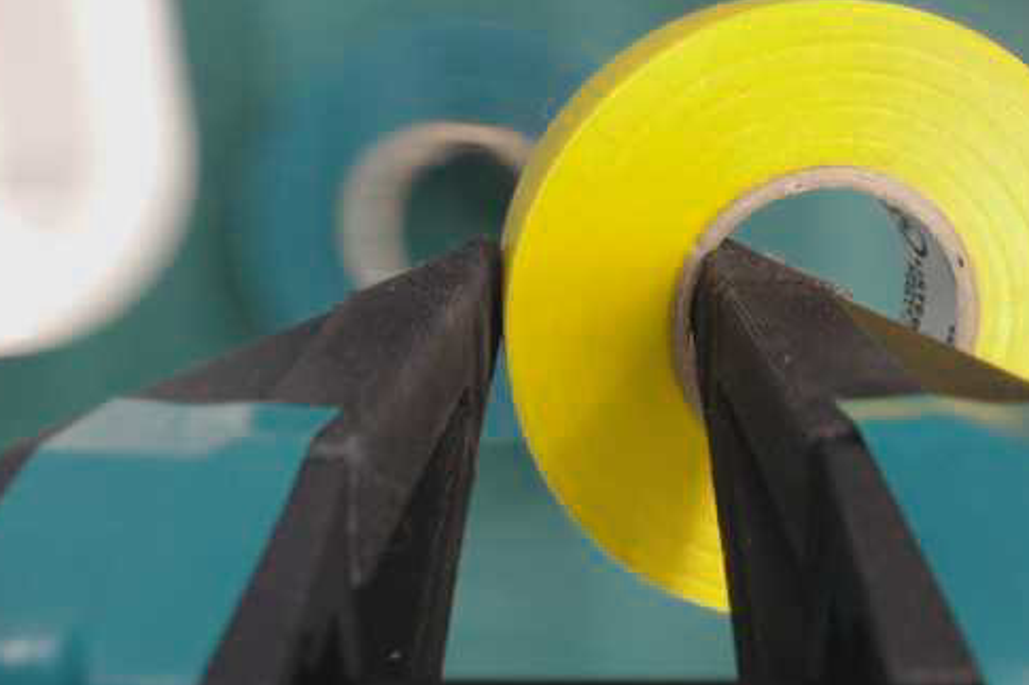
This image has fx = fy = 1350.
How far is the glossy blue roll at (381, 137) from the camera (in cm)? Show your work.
Real size ≈ 6.6 cm
Edges: (237, 259), (510, 29)
Size in the image = sqrt((510 - 237)^2 + (259 - 29)^2) = 357 px
Distance = focal length * real size / size in the image = 1350 * 6.6 / 357 = 25.0 cm
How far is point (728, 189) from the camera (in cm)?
14.3
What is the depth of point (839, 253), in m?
0.254
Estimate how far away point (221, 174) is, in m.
0.247
